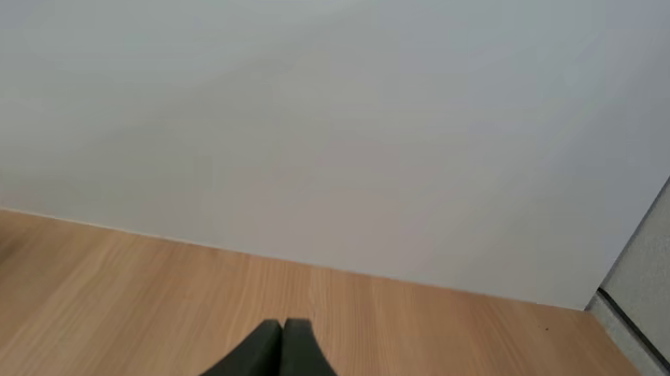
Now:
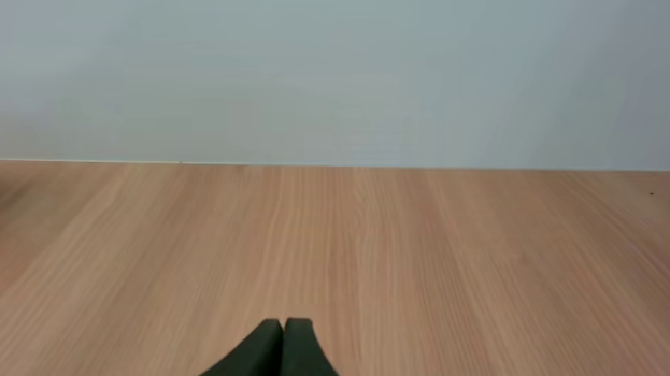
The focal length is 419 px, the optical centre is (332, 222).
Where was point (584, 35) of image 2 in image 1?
[508, 200]
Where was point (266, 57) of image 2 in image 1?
[254, 170]
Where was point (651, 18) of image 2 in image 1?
[556, 198]
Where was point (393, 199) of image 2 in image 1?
[339, 303]
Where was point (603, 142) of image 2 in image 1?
[517, 278]
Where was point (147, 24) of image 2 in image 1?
[160, 127]
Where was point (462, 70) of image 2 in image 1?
[412, 207]
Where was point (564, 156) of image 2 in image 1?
[485, 283]
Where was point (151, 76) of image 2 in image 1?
[153, 166]
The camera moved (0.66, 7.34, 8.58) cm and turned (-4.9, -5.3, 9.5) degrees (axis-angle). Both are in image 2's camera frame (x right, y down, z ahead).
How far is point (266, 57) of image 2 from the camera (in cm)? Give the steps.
Same point in image 1: (254, 170)
Lens distortion: small
Corrected for the turn = (254, 170) rotated by (4.9, 5.3, -9.5) degrees = (282, 145)
Parallax in y = 145 - 57 = 88 px
Pixels from centre = 145 - 222 = -77 px
Depth = (focal length * move down - pixels from centre * move ahead) / parallax = (419 * 7.34 - (-77) * 8.58) / 88 = (3075.46 - (-660.66)) / 88 = 3736.12 / 88 = 42.5 cm
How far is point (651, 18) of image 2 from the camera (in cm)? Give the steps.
Same point in image 1: (556, 198)
Lens distortion: small
Corrected for the turn = (556, 198) rotated by (4.9, 5.3, -9.5) degrees = (601, 117)
Parallax in y = 117 - 18 = 99 px
Pixels from centre = 117 - 222 = -105 px
Depth = (focal length * move down - pixels from centre * move ahead) / parallax = (419 * 7.34 - (-105) * 8.58) / 99 = (3075.46 - (-900.9)) / 99 = 3976.36 / 99 = 40.2 cm
